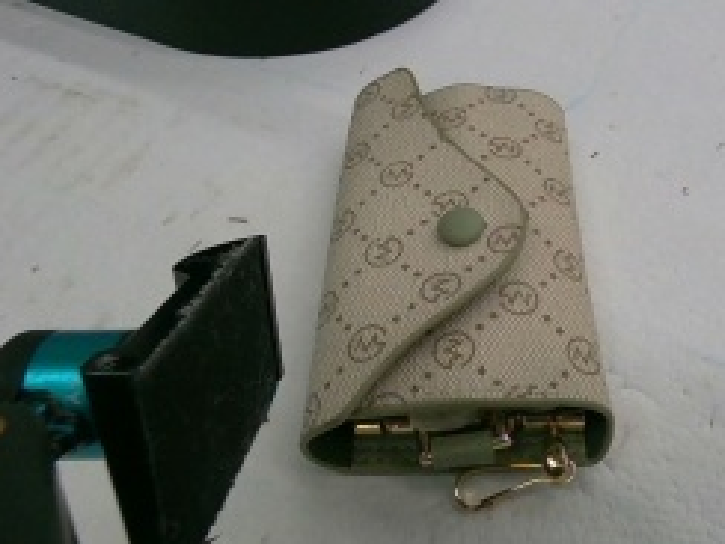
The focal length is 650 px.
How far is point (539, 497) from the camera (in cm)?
13.5
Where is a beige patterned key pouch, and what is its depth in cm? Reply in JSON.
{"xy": [456, 376], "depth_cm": 12.5}
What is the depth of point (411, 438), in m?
0.139
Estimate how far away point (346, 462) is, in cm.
13.7
